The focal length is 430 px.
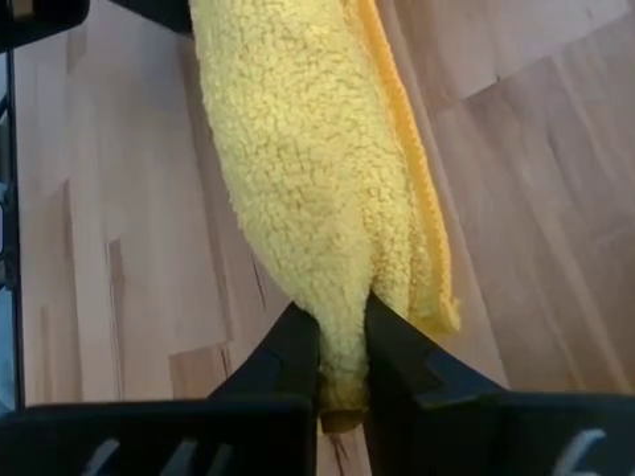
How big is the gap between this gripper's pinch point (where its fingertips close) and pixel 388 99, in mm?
56

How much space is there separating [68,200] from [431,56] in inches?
8.40

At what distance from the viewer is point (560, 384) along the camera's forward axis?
3.41 inches

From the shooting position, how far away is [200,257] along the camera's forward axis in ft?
0.51

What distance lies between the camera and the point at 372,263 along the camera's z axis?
0.322ft

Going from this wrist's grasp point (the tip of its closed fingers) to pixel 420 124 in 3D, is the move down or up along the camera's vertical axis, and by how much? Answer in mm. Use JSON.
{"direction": "up", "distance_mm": 47}

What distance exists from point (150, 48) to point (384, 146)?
0.14 metres

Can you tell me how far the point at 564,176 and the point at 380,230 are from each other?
1.50 inches

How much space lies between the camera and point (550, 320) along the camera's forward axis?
0.09 m

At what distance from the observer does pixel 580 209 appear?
0.09 metres

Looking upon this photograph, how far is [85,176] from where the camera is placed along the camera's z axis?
222 millimetres

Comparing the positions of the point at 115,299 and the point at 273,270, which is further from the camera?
the point at 115,299

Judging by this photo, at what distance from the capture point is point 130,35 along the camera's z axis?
0.656 feet

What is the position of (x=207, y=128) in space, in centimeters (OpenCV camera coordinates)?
(-4.1, -4.0, 15.7)

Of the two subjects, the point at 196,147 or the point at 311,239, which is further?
the point at 196,147

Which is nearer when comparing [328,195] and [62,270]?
[328,195]

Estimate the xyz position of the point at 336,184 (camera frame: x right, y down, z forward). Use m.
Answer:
(0.004, -0.012, 0.099)

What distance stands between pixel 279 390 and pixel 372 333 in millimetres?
27

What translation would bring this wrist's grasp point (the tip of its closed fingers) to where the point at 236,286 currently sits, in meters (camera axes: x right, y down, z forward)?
(-0.033, -0.003, 0.034)

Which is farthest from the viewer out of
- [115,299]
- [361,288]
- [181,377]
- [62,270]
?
[62,270]

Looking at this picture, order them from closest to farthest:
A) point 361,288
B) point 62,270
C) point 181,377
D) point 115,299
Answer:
point 361,288
point 181,377
point 115,299
point 62,270

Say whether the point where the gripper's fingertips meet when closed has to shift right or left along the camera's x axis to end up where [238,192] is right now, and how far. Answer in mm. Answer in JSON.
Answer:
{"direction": "left", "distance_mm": 24}

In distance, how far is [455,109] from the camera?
10.2cm

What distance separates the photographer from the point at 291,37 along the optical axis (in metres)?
0.11

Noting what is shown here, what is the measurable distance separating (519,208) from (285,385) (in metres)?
0.06

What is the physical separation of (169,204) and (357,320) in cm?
11.0

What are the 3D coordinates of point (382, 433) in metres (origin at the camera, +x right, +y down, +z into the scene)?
(0.011, 0.032, 0.071)
